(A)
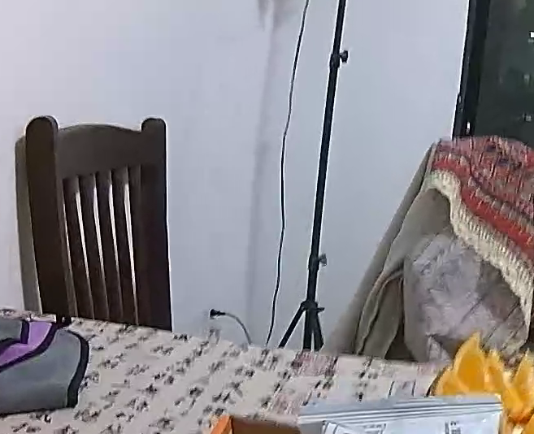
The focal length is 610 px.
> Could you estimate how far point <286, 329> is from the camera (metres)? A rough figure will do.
About 1.8 meters
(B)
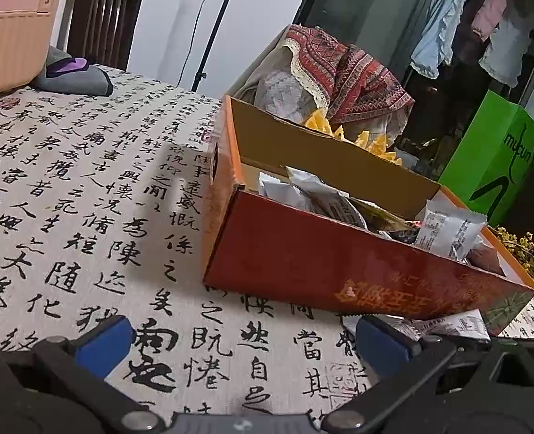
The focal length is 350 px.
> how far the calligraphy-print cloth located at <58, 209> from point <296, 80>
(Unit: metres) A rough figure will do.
About 1.0 meters
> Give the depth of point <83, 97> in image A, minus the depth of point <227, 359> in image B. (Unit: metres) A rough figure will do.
0.7 meters
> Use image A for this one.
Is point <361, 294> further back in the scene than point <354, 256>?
Nope
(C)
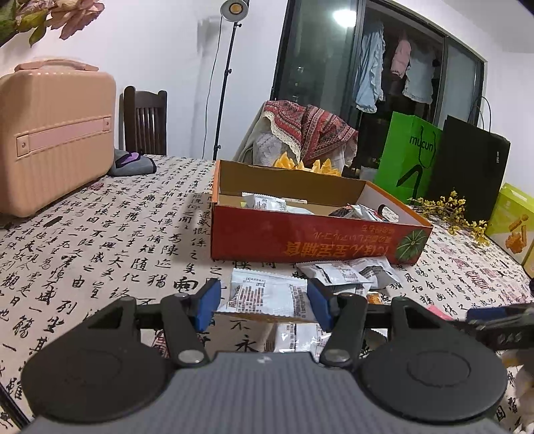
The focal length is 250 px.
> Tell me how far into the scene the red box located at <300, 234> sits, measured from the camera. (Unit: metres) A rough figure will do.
About 0.3 meters
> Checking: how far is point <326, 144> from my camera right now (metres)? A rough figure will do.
About 1.2 meters
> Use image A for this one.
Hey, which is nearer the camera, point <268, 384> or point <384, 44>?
Point <268, 384>
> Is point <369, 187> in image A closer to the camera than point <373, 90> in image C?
Yep
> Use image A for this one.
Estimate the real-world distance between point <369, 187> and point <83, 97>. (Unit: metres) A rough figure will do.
About 1.0 meters
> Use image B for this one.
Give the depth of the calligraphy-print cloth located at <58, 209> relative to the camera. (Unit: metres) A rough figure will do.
About 0.2 meters
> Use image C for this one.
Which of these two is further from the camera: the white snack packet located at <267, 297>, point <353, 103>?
Point <353, 103>
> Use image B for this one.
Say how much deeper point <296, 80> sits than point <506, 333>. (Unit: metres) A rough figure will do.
About 0.8 meters
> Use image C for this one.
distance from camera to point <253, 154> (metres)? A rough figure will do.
About 1.2 meters
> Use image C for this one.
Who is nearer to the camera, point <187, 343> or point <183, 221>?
Point <187, 343>
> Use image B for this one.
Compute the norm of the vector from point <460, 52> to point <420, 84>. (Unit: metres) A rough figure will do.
About 0.5 meters
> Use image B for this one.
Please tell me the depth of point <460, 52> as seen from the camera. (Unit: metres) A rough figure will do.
About 2.5 meters
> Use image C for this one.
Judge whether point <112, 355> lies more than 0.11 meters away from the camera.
Nope
